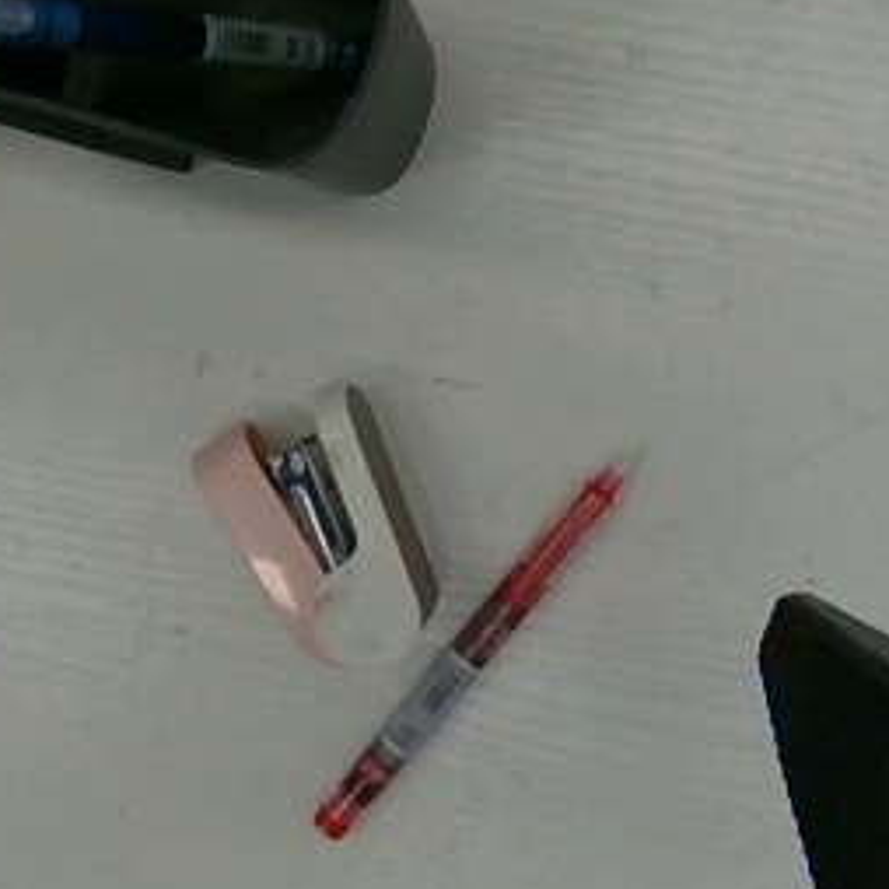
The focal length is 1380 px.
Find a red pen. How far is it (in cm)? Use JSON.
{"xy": [418, 719], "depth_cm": 33.8}
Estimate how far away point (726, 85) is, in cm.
31.8
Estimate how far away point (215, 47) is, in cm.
28.0
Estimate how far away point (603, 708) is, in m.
0.337
